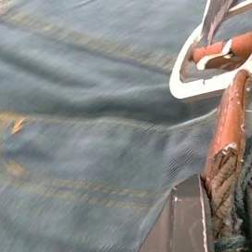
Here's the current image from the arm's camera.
In terms of distance to the camera, which is greater: the braided belt near (226, 164) or the buckle near (233, 47)?
Answer: buckle
How far from point (55, 185) is the braided belt near (226, 164)? [centimetres]
Answer: 10.4
Is point (43, 71) or point (17, 192) the nearer one?
Answer: point (17, 192)
is point (17, 222) nearer to camera compared to point (104, 97)
Answer: yes
